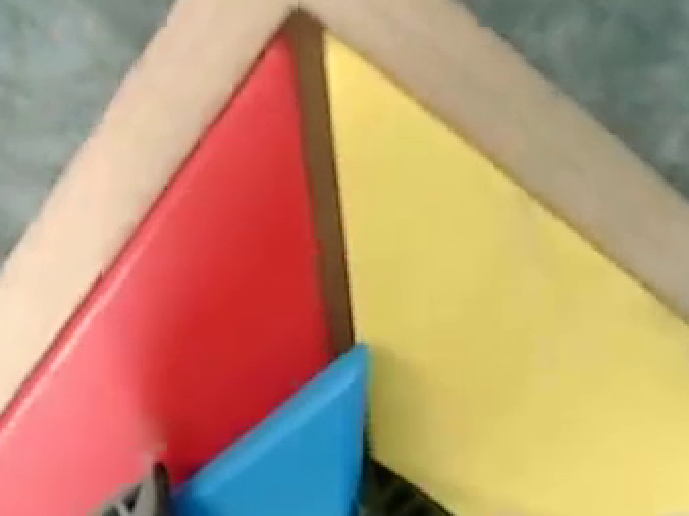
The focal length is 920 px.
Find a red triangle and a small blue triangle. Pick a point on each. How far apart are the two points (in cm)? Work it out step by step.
Red triangle: at (200, 333), depth ≈ 11.6 cm
Small blue triangle: at (268, 512), depth ≈ 11.9 cm
Difference in the image plane ≈ 2.5 cm
Depth difference = 11.9 - 11.6 = 0.3 cm
Total distance = sqrt(difference in the image plane^2 + depth difference^2) = sqrt(2.5^2 + 0.3^2) = 2.5 cm
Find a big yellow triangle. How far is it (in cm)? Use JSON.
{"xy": [545, 396], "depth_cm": 12.2}
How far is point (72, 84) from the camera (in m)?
0.109
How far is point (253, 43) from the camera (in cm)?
9.8
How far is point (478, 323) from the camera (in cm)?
11.6
